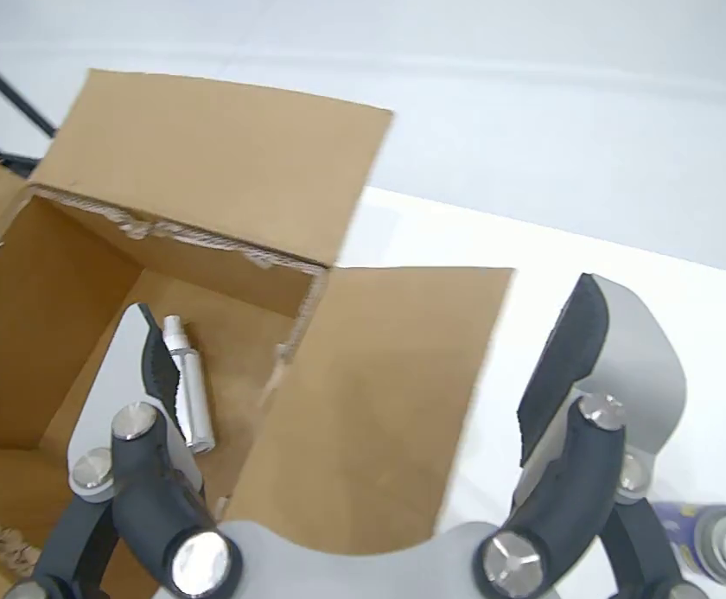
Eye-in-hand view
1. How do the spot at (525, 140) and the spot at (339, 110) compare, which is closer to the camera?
the spot at (339, 110)
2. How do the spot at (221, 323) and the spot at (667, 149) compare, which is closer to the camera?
the spot at (221, 323)
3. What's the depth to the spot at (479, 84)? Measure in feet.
roughly 4.4 feet
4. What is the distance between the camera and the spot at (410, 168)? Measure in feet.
roughly 4.2 feet
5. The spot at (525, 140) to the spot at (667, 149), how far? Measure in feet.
roughly 1.3 feet
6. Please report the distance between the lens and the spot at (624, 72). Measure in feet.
roughly 4.1 feet
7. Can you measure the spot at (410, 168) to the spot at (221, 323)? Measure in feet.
roughly 3.2 feet
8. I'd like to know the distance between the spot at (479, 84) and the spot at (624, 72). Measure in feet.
roughly 1.6 feet
